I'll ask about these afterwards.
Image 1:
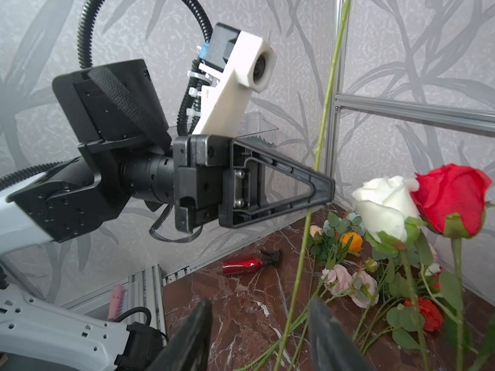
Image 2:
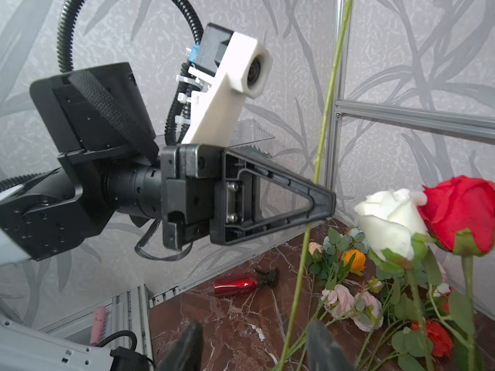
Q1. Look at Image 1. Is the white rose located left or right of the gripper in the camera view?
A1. Right.

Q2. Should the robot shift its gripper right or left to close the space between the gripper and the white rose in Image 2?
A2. Right.

